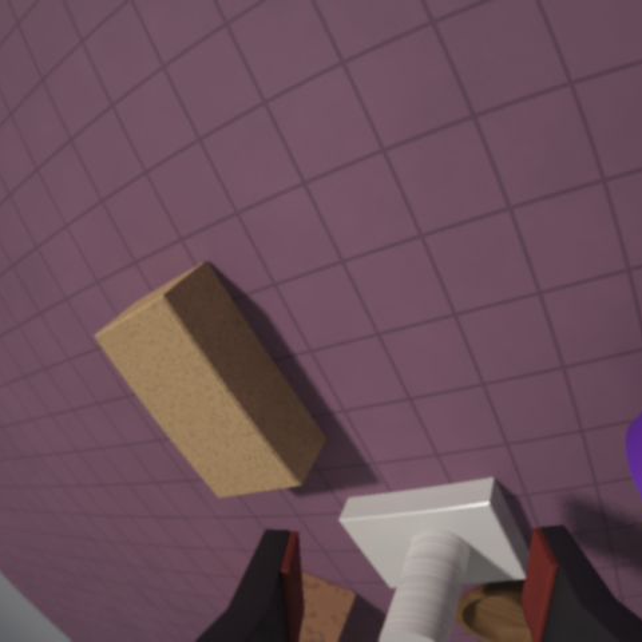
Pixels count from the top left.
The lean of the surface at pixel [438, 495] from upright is 0°.
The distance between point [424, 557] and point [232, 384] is 9.1 cm.
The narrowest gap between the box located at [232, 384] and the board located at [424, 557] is 3.2 cm.
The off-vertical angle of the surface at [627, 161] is 90°.
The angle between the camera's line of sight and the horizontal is 52°.
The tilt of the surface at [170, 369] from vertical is 90°.
